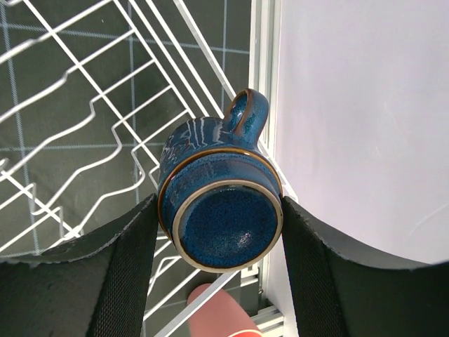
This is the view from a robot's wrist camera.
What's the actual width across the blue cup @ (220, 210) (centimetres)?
Approx. 5.7 centimeters.
